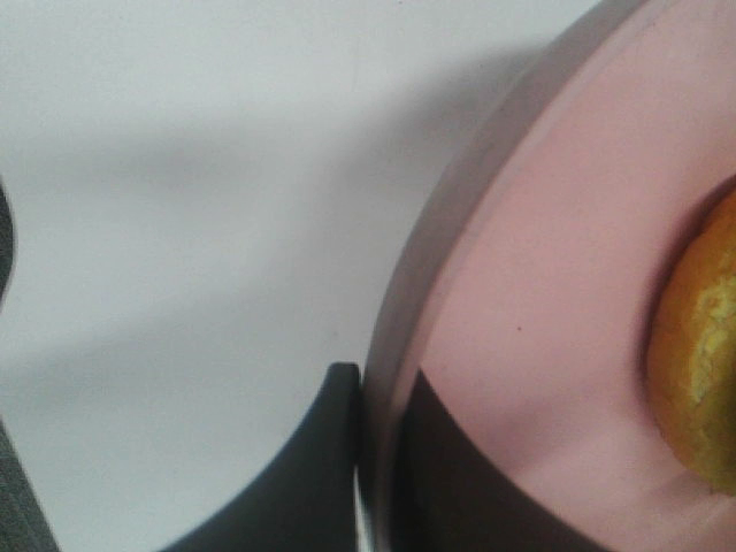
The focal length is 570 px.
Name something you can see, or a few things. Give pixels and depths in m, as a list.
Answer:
- pink plate (516, 286): 0.114 m

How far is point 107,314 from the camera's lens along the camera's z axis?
0.194m

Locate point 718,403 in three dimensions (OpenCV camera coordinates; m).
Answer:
(0.080, 0.034, 0.132)

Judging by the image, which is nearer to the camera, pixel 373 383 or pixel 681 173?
pixel 373 383

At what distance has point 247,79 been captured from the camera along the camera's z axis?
18.8 cm

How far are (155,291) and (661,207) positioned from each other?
0.512 ft

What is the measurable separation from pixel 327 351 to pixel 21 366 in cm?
10.6

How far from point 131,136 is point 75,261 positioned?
0.044 metres

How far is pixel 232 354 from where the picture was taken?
0.709 feet

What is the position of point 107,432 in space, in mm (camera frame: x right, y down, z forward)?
(-92, 63, 205)

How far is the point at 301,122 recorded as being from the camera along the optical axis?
0.199 meters

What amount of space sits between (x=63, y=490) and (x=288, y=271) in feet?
0.362

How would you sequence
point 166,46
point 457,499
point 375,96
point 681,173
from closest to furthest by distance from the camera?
point 457,499, point 681,173, point 166,46, point 375,96

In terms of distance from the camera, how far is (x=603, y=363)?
0.132 meters

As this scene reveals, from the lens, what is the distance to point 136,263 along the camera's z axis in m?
0.193

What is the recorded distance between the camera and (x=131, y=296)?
195mm

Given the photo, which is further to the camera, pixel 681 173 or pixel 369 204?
pixel 369 204

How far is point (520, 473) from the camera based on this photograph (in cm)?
13.1
